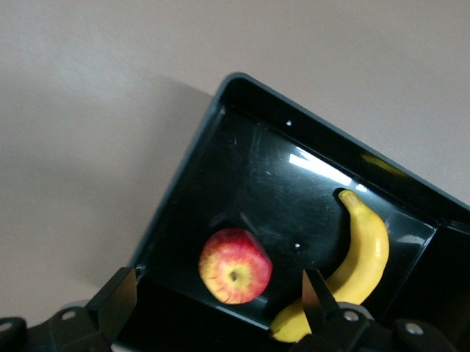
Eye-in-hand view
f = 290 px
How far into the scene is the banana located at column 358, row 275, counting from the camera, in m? 0.308 meters.
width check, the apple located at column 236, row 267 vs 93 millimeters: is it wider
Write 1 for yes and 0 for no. 0
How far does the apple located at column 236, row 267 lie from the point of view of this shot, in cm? 26.7 centimeters.
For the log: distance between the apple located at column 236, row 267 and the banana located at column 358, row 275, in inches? 5.5 inches.
